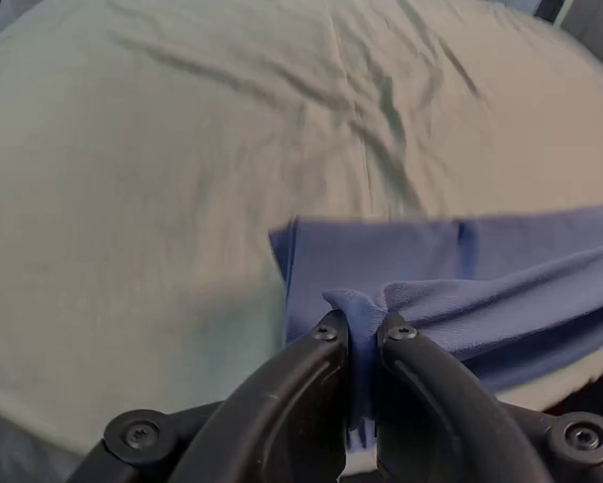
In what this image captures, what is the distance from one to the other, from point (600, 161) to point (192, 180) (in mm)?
548

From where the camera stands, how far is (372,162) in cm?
25.4

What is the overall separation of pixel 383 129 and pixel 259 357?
0.231m

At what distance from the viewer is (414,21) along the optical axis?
0.447 m

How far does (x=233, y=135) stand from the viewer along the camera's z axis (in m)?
0.258

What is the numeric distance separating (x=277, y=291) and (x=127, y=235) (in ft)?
0.391

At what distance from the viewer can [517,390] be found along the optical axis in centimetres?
16.0

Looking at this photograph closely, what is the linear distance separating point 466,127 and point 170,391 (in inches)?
14.55

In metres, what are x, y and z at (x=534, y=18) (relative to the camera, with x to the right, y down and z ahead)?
(0.891, -0.847, 0.699)

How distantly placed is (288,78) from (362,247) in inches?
8.89

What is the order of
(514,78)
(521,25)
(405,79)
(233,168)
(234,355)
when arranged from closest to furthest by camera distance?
(234,355), (233,168), (405,79), (514,78), (521,25)

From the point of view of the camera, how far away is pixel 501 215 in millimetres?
229

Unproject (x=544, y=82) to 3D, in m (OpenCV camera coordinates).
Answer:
(0.467, -0.295, 0.395)

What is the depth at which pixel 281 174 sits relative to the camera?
0.242 m

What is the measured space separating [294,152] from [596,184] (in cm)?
40.3

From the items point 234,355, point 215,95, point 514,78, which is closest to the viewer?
point 234,355

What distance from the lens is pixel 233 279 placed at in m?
0.199

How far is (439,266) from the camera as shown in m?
0.185

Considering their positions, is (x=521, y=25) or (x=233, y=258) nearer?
(x=233, y=258)

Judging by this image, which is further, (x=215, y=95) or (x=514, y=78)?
(x=514, y=78)

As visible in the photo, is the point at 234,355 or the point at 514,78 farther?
the point at 514,78

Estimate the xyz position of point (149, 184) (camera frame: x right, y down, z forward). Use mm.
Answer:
(-126, -41, 229)

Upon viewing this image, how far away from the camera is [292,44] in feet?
1.140
